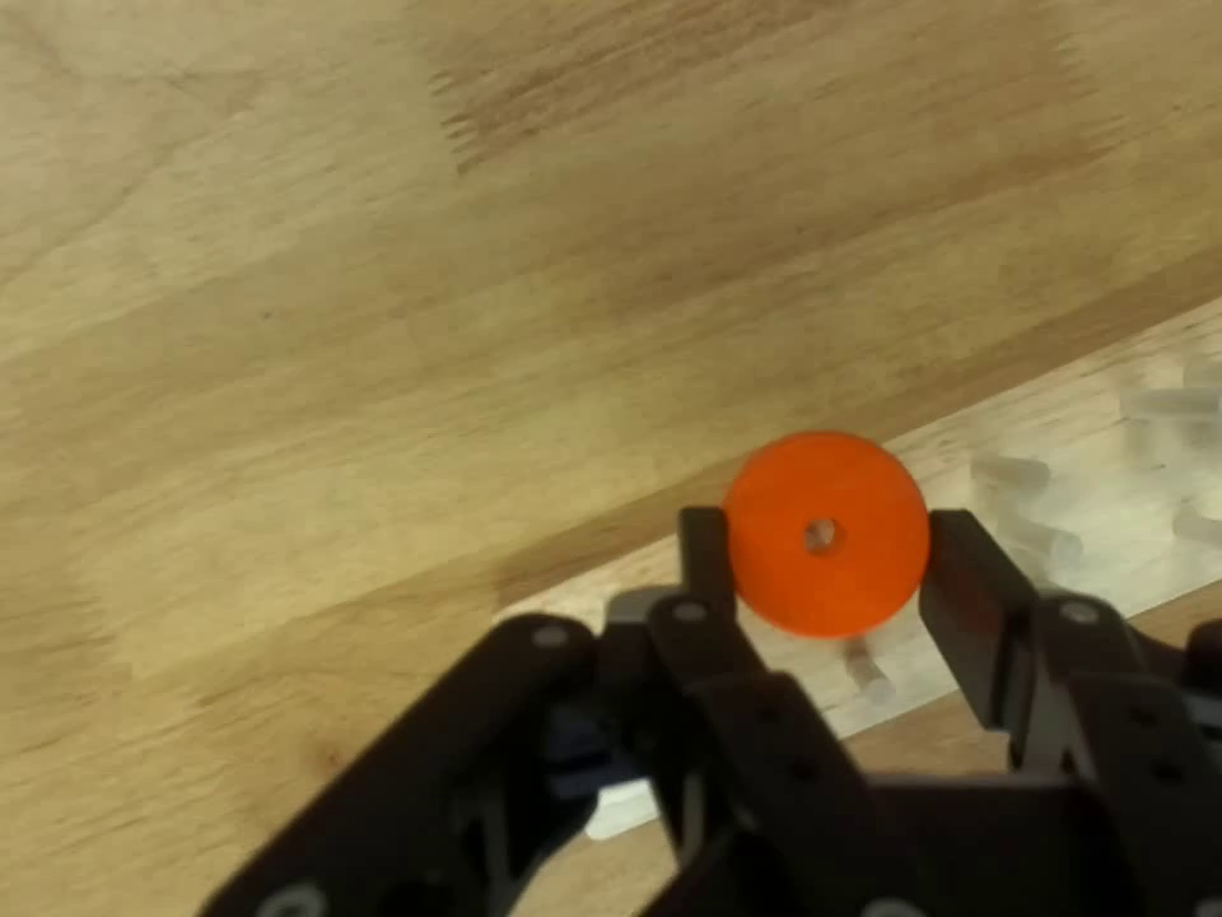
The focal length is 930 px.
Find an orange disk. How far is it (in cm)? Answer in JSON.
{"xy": [824, 501], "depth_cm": 16.1}
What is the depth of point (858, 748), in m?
0.209
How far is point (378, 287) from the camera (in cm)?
20.4
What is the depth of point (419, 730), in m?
0.100
